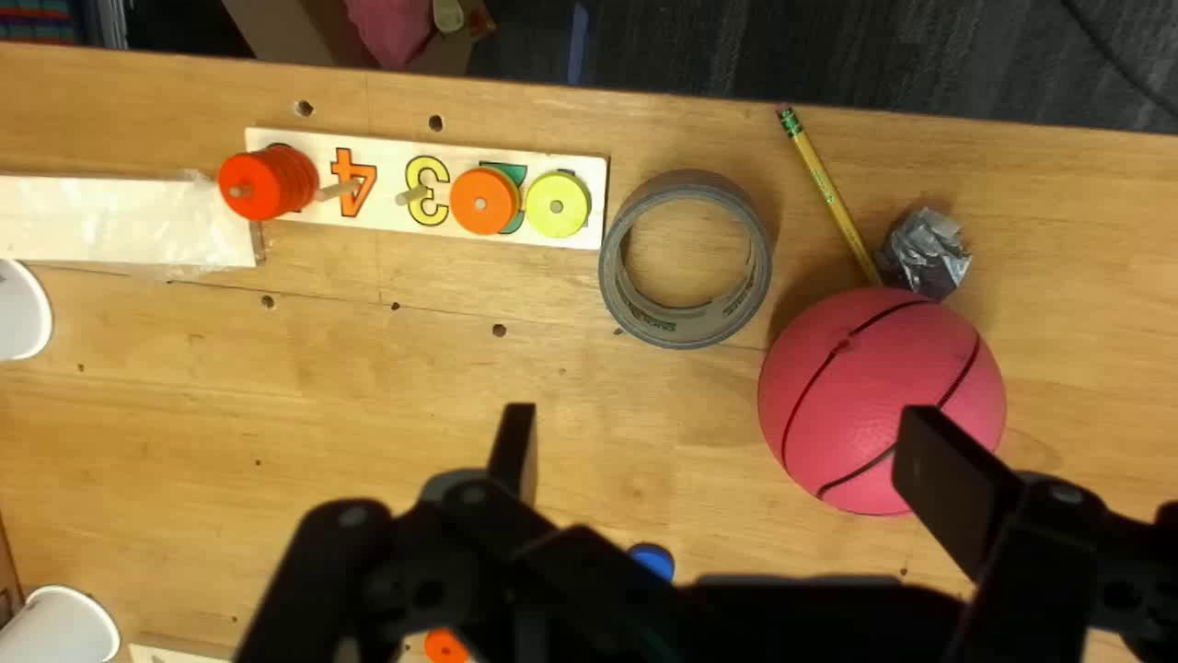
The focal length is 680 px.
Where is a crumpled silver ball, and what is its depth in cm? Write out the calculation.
Pixel: (926, 254)
Endpoints: (888, 235), (969, 271)
Apparent size = sqrt((969 - 888)^2 + (271 - 235)^2) = 89 px
True size ≈ 4.7 cm
Depth = focal length * true size / apparent size = 680 * 4.7 / 89 = 35.9 cm
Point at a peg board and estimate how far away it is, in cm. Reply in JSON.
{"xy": [418, 193], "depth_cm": 40.1}
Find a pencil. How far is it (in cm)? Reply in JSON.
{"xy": [832, 198], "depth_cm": 37.1}
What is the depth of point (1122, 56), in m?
1.142
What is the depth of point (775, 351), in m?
0.362
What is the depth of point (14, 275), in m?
0.465
